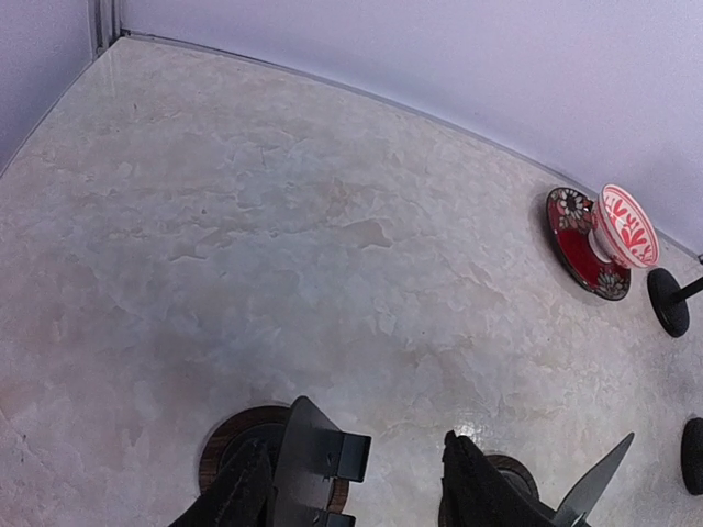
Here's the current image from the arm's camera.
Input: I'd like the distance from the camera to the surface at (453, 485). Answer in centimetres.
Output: ~8.6 cm
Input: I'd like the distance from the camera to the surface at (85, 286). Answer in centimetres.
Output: ~22.5 cm
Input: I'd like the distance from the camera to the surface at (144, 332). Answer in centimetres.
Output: ~22.8 cm
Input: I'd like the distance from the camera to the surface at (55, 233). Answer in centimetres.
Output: ~23.3 cm
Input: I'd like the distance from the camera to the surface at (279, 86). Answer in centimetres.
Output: ~38.2 cm
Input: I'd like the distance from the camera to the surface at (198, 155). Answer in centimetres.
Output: ~30.7 cm
